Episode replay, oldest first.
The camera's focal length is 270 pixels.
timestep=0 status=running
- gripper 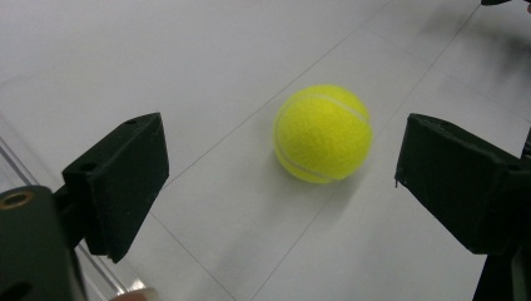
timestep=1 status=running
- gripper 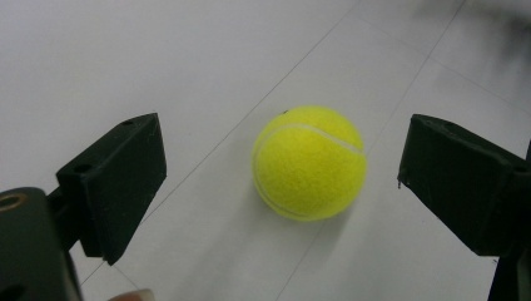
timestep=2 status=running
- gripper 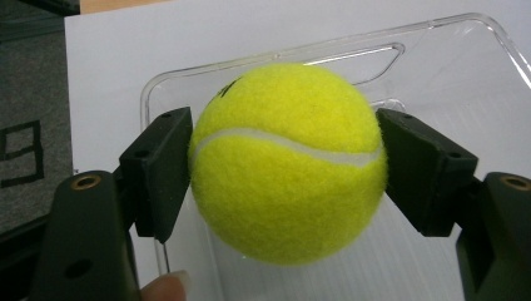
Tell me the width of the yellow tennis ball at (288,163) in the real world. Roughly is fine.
Width-wise, the yellow tennis ball at (288,163) comes in at 7 cm.
